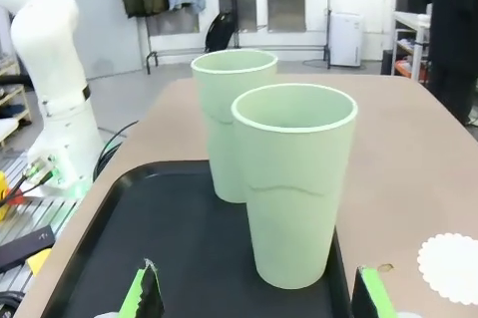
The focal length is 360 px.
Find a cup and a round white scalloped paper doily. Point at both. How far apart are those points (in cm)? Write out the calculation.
Cup: at (300, 172), depth ≈ 22.8 cm
Round white scalloped paper doily: at (460, 267), depth ≈ 31.2 cm
Difference in the image plane ≈ 19.9 cm
Depth difference = 31.2 − 22.8 = 8.4 cm
Straight-line distance = √(difference in the image plane² + depth difference²) = √(19.9² + 8.4²) = 21.6 cm
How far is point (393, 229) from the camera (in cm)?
36.6
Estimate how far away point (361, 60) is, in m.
3.942
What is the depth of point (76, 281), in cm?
31.3
